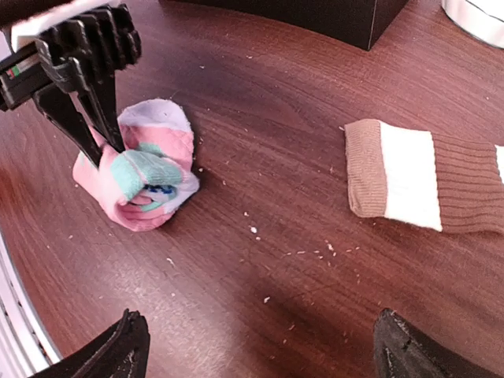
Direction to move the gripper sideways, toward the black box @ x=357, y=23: right.
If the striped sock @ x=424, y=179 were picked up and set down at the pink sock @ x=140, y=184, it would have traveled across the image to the left.
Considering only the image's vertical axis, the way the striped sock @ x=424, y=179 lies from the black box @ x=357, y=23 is down.
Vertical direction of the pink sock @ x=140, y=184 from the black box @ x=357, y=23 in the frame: down
